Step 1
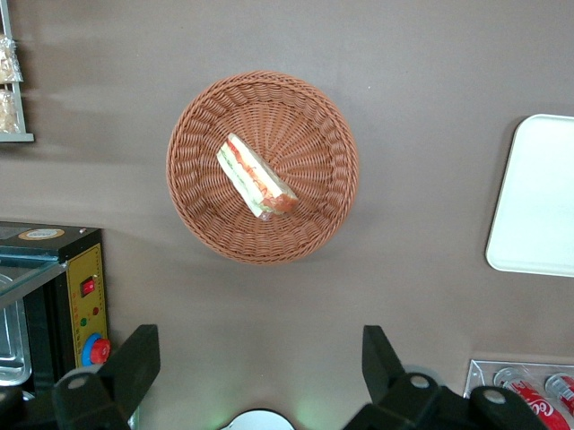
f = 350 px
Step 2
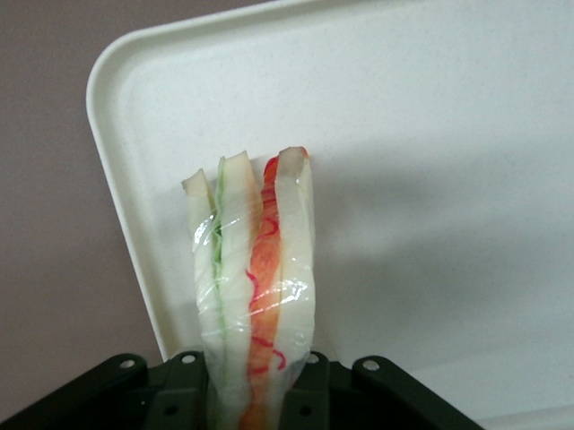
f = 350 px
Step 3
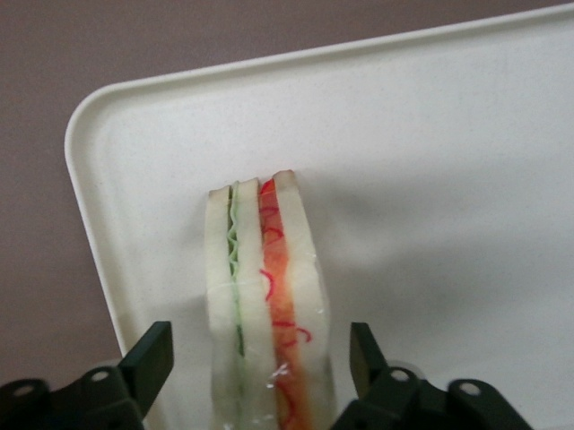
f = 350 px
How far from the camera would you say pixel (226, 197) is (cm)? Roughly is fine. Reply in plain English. I'd estimate 18cm.
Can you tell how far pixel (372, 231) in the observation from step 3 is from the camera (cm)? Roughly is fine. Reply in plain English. About 20cm from the camera.
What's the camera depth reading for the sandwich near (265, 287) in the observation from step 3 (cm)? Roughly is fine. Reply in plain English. Estimated at 14cm.
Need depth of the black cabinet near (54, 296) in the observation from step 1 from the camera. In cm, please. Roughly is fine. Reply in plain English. I'd estimate 50cm.
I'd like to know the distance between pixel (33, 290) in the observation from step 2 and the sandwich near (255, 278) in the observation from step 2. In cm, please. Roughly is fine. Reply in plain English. I'd say 16cm.
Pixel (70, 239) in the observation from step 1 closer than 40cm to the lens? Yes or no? No
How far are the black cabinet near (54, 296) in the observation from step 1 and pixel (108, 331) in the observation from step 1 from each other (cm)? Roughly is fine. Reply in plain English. Roughly 19cm in a straight line.
